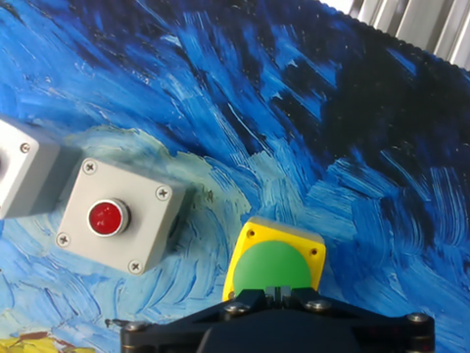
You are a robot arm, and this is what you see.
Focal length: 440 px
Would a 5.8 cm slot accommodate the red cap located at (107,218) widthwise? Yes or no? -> Yes
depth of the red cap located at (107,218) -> Around 32.9 cm
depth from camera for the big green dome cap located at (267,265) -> Around 33.7 cm
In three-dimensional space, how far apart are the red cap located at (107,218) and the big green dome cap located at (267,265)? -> Around 12.5 cm
